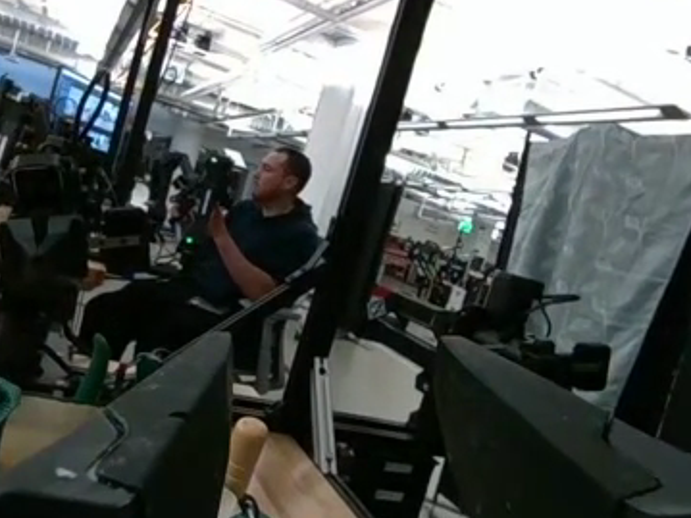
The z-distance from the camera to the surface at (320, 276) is 0.819 m.
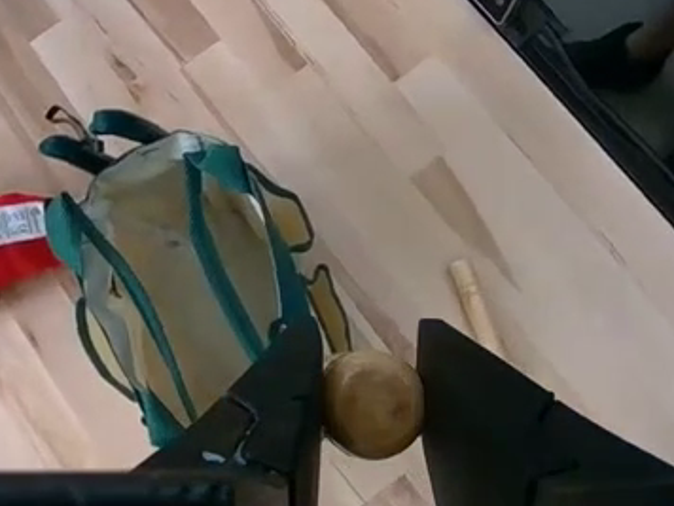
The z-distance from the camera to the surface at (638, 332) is 0.459 m.
